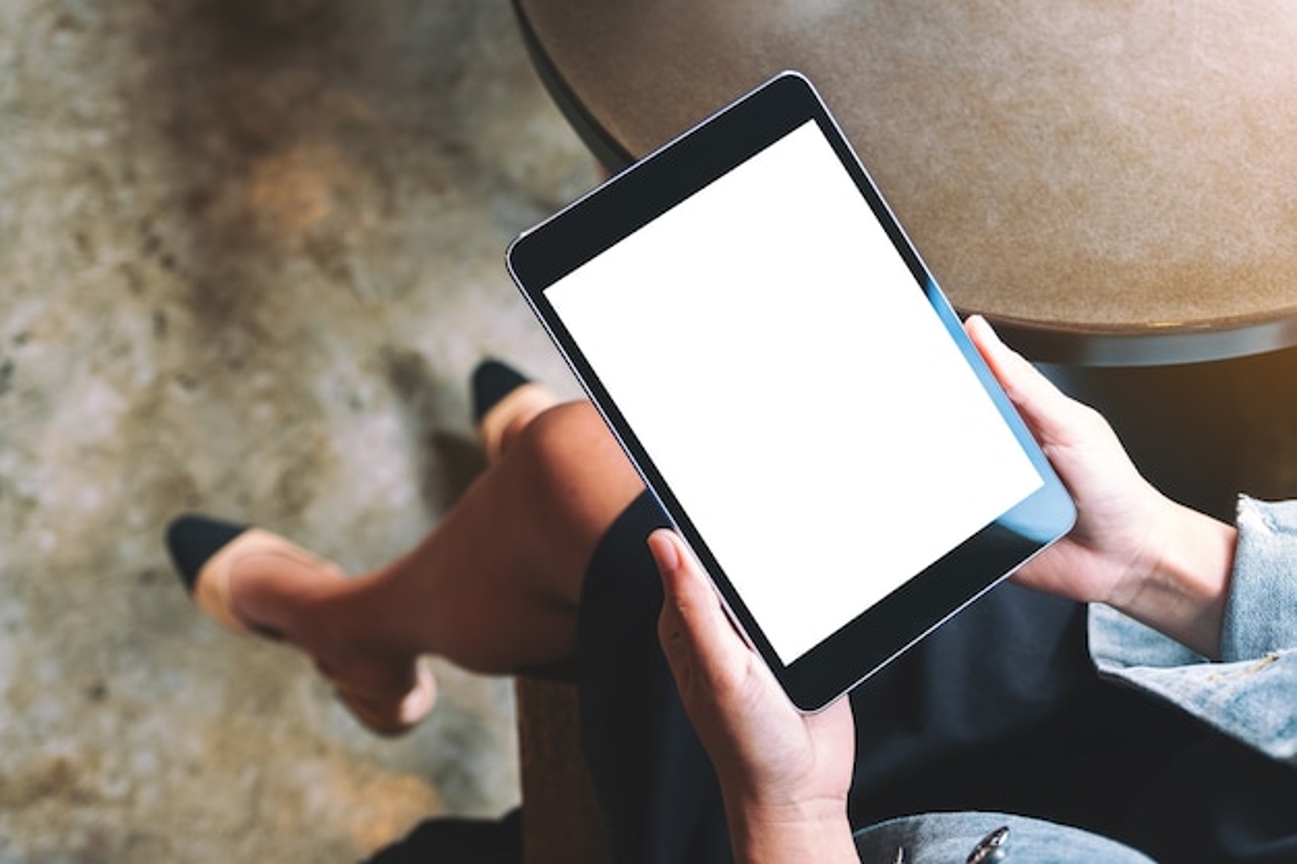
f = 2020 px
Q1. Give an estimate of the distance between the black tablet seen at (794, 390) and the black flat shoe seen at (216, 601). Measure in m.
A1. 0.567 m

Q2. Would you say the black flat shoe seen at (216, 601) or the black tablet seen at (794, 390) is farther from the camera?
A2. the black flat shoe

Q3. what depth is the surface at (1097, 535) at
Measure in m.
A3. 0.829 m

